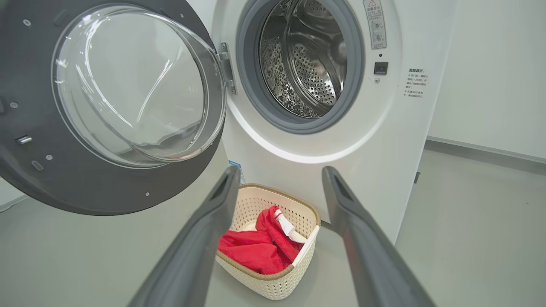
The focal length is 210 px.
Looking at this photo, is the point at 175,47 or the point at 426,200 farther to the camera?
the point at 426,200

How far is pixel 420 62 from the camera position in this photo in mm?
332

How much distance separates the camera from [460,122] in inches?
33.56

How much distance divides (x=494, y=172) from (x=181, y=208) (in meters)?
1.264

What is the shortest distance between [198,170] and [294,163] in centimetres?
25.8

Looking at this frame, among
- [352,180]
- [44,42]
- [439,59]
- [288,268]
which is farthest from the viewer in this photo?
[352,180]

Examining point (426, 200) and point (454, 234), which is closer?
point (454, 234)

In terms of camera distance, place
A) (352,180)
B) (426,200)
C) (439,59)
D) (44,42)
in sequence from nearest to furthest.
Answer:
1. (44,42)
2. (439,59)
3. (352,180)
4. (426,200)

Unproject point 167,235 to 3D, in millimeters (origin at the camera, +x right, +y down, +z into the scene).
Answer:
(-365, 225, 723)

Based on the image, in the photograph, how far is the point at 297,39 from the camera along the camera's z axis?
80.3 cm

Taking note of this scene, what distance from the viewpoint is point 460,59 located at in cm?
76.3

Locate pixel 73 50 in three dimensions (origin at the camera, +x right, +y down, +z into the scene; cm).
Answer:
(-29.1, -17.7, 29.0)

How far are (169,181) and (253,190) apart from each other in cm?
24.8

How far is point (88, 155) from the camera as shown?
32.3 centimetres

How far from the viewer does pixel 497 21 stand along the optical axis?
656 millimetres

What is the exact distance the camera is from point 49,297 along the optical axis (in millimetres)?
551

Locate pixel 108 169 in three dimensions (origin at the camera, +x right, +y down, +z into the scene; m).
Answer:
(-0.279, -0.003, 0.352)

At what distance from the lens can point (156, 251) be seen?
66.2 cm

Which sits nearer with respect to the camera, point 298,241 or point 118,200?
point 118,200

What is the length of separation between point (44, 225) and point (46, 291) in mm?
395

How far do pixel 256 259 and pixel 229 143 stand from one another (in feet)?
1.338

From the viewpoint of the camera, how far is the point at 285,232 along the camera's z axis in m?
0.525

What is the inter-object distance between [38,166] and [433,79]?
0.597 m
